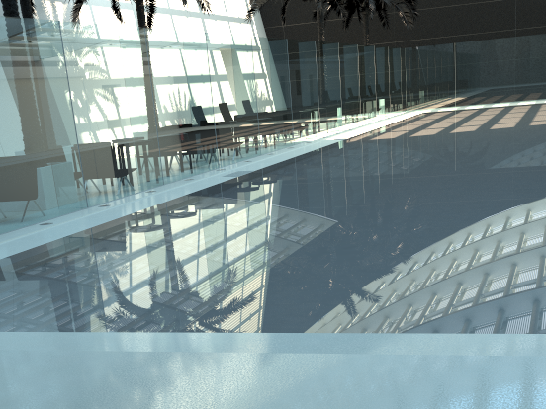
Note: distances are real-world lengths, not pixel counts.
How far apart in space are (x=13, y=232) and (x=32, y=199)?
0.79 m

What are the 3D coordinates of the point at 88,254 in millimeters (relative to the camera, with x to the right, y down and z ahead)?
(-2020, 539, 9571)

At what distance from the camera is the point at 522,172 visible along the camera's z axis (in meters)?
13.7

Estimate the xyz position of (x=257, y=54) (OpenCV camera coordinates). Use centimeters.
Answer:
(-37, -339, 2177)

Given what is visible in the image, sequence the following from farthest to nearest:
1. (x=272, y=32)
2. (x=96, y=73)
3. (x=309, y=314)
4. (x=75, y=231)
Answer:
(x=272, y=32), (x=96, y=73), (x=75, y=231), (x=309, y=314)

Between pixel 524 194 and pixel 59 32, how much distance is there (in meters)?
6.96

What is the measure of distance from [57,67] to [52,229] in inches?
106

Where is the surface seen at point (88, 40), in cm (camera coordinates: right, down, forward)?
(-282, -242, 1412)

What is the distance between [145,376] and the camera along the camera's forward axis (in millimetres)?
4818

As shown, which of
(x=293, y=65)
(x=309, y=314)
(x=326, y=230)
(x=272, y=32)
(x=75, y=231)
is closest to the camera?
(x=309, y=314)

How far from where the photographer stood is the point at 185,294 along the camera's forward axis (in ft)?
23.3

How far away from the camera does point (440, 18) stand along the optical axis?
1651 inches

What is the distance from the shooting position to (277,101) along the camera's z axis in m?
23.1

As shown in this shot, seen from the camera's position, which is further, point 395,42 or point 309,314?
point 395,42

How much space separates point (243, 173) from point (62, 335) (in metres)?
11.8

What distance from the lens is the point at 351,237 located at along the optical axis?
9.18 m

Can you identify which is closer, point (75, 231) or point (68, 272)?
point (68, 272)

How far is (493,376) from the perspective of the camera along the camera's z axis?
4.34m

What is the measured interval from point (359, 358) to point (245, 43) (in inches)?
660

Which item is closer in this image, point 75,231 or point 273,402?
point 273,402

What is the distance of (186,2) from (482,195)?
1493 centimetres

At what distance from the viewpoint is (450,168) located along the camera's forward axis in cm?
1524

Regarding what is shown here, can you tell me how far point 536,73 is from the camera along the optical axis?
3973 cm
